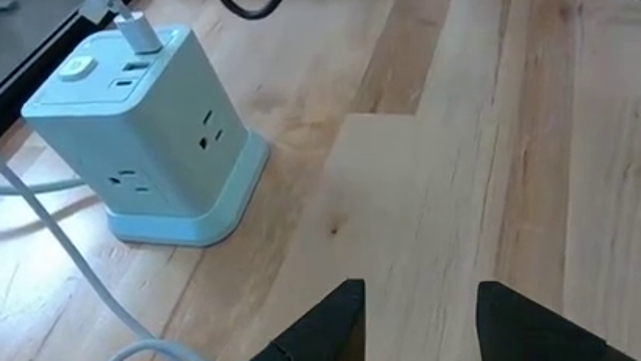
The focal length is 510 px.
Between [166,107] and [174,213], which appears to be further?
[174,213]

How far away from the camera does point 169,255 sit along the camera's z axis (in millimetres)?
281

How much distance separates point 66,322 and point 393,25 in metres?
0.28

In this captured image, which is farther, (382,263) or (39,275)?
(39,275)

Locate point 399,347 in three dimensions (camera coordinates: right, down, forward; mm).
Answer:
(33, 70, 207)

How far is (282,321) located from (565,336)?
0.17 m

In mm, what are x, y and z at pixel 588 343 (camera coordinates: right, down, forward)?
(40, 24, 71)

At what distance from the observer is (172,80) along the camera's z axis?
0.24 m

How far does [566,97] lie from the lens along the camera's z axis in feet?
0.91

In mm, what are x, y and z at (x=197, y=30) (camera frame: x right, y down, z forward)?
(-101, -125, 448)

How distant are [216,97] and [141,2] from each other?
298 mm

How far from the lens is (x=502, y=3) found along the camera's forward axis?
1.167ft

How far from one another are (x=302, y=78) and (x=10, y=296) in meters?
0.22

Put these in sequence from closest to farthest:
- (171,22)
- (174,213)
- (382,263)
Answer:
(382,263) < (174,213) < (171,22)

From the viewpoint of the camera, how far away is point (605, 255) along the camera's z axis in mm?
207

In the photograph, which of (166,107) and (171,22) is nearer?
(166,107)

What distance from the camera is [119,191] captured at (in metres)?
0.27

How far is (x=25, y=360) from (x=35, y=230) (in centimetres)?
9.2

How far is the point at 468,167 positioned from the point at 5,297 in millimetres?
263

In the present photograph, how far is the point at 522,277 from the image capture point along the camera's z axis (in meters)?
0.21

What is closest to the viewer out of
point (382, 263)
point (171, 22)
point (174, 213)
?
point (382, 263)

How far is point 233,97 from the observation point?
366mm

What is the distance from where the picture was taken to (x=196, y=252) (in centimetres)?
27.7
